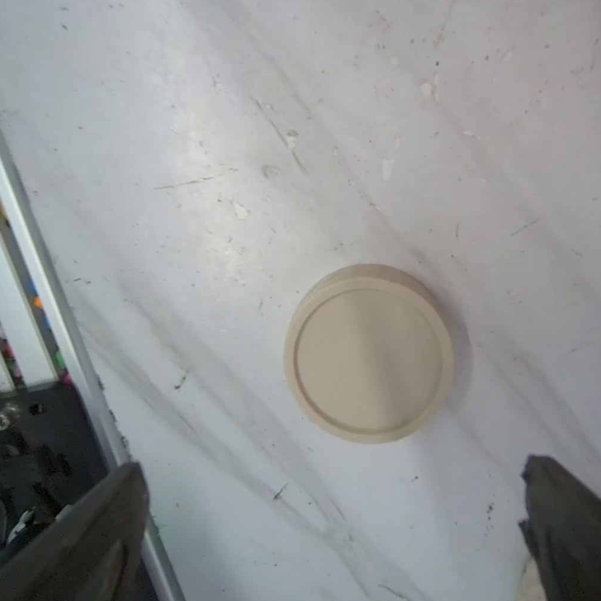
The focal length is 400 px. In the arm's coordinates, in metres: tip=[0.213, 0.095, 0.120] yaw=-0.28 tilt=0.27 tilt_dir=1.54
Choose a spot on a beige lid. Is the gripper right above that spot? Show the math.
Beige lid: at (367, 353)
Going straight down, the gripper lands at: (347, 329)
Gap right in the picture: about 0.010 m
Gap up in the picture: about -0.011 m
Picture right, in the arm's axes = (cos(yaw), sin(yaw)) = (cos(-0.28), sin(-0.28)) = (0.961, -0.276)
Picture up, in the arm's axes = (-sin(yaw), cos(yaw)) = (0.276, 0.961)
Move = gap right * picture right + gap up * picture up = 0.010 * (0.961, -0.276) + (-0.011) * (0.276, 0.961) = (0.007, -0.013) m
Goal = tip + move = (0.213, 0.095) + (0.007, -0.013) = (0.220, 0.082) m
Length of the move = sqrt(0.007^2 + (-0.013)^2) = 0.015 m
Lined up (within 0.02 m)? 0.015 < 0.02, so yes
